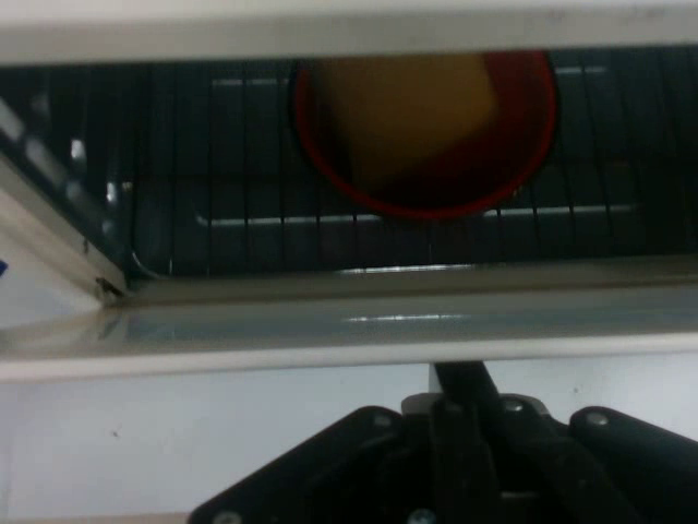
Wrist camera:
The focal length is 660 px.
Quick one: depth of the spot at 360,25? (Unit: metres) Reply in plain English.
From the viewpoint of this photo, the spot at 360,25 is 0.159 m away.
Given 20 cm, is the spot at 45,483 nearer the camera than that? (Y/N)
N.
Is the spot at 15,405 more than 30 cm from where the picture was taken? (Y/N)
Y.
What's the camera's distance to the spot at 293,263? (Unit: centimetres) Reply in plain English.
Along the camera's viewing axis, the spot at 293,263 is 42.5 cm out.
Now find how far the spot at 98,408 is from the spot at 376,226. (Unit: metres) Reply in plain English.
The spot at 376,226 and the spot at 98,408 sit about 0.207 m from each other.
